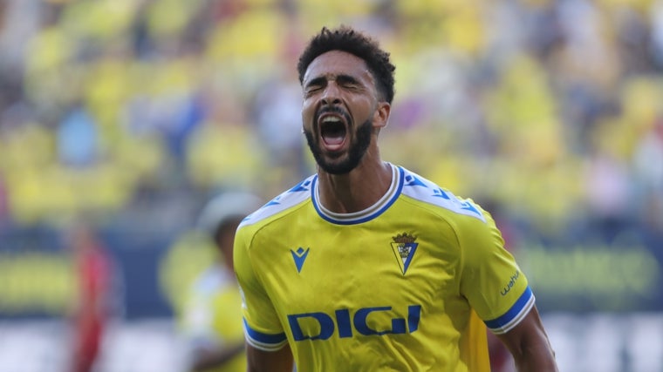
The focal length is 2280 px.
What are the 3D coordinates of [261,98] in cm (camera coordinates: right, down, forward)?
(-91, -114, 2945)

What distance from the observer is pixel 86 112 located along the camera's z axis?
1164 inches

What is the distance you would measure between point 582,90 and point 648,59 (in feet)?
4.02

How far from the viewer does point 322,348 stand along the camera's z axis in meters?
7.71

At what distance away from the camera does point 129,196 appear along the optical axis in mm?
27172

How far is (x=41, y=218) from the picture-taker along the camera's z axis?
1045 inches

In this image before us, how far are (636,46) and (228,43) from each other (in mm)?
5563

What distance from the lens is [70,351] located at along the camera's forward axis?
23.9 m

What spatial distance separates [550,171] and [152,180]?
475 cm

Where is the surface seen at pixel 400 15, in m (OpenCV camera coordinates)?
(0.96, -2.37, 31.58)

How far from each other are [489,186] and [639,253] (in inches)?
130

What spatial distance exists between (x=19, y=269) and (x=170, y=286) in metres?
1.64

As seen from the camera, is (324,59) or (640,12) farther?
(640,12)

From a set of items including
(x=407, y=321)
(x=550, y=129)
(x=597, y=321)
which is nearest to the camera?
(x=407, y=321)

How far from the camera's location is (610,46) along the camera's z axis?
99.4ft

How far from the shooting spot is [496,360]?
15508mm

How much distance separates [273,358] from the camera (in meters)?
8.37

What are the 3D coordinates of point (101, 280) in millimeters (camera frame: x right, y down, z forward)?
(-2319, 950, 23031)

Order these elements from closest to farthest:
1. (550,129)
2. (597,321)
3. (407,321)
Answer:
1. (407,321)
2. (597,321)
3. (550,129)

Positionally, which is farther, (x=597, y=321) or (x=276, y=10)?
(x=276, y=10)

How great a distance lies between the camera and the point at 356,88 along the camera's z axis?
7.54 meters

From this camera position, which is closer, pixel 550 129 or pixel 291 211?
pixel 291 211

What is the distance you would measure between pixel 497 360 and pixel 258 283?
761 centimetres
